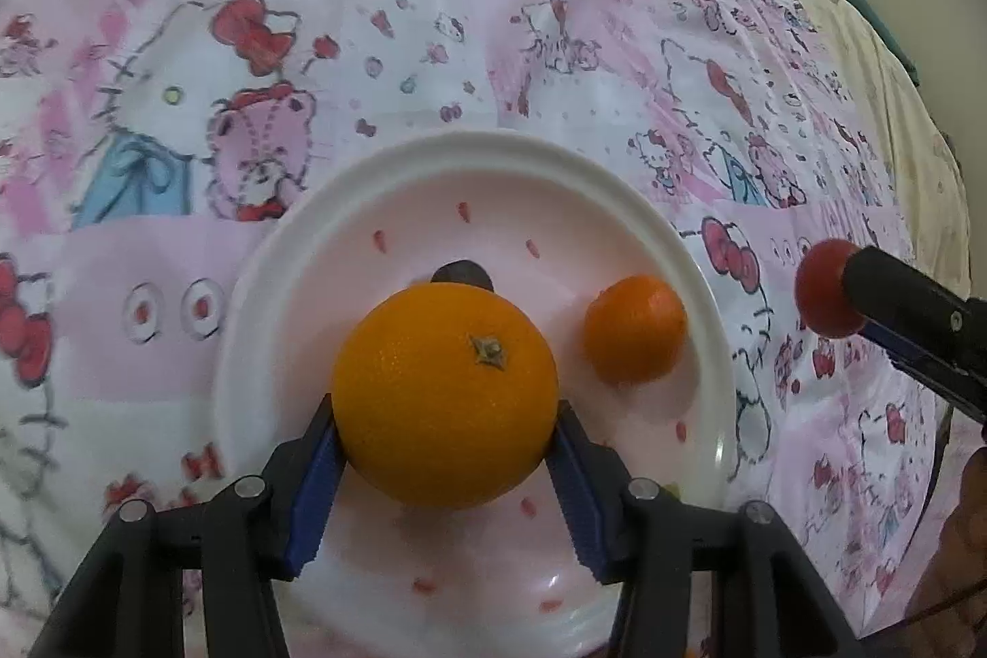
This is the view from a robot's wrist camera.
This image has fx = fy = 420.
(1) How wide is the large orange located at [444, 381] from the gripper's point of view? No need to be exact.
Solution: About 2 inches
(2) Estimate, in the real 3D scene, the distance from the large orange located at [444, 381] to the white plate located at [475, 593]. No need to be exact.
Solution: About 4 inches
